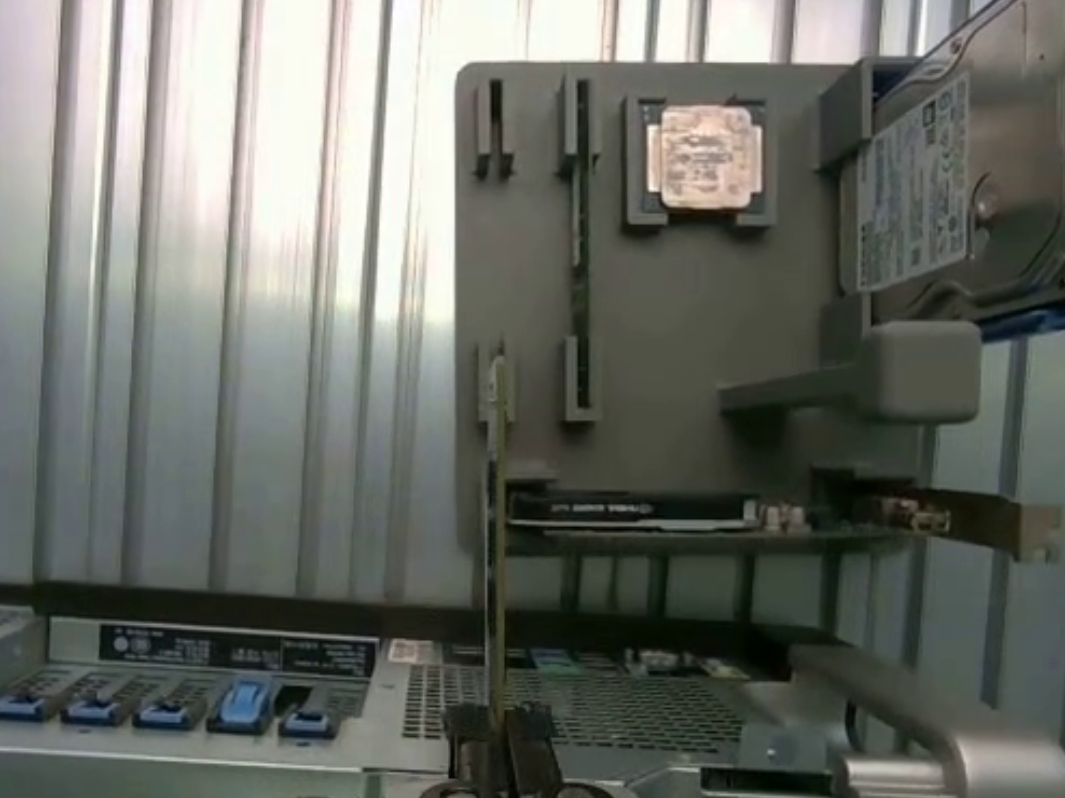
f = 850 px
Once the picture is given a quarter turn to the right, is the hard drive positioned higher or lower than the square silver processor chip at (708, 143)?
lower
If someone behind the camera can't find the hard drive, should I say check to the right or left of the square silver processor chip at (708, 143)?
right
